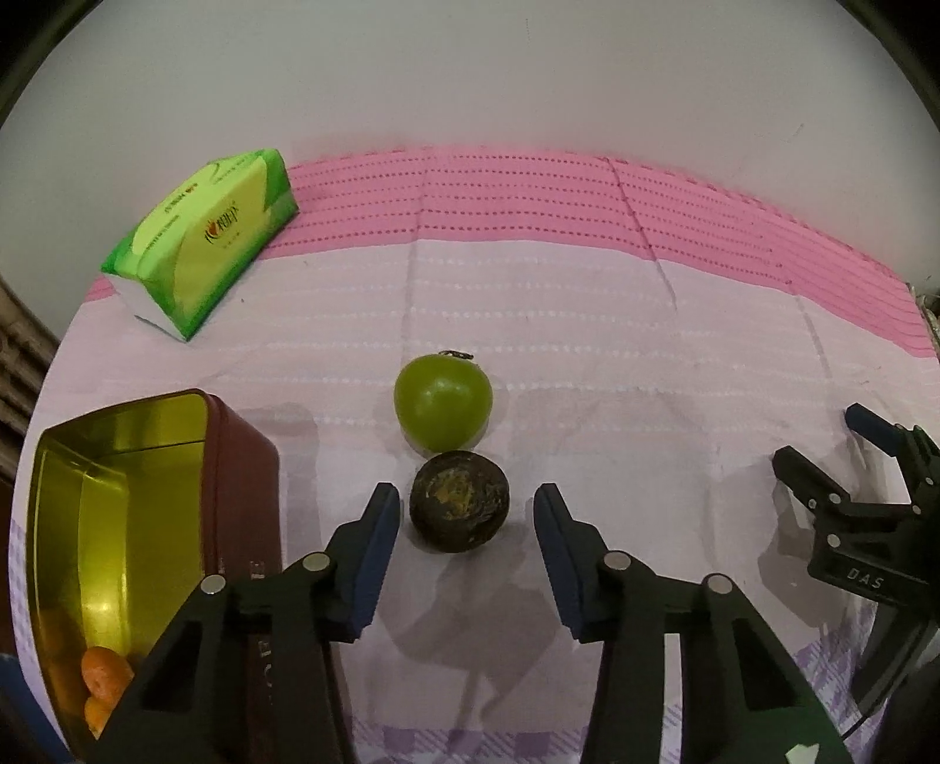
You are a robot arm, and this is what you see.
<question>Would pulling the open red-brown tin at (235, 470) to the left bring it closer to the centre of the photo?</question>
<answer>no</answer>
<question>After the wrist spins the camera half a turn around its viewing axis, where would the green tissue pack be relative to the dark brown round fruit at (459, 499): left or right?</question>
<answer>right</answer>
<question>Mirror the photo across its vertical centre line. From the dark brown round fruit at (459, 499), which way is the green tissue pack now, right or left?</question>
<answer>right</answer>
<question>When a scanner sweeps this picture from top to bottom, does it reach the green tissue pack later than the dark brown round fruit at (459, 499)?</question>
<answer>no</answer>
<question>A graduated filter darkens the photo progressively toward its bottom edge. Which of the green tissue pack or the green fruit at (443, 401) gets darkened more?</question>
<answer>the green fruit</answer>
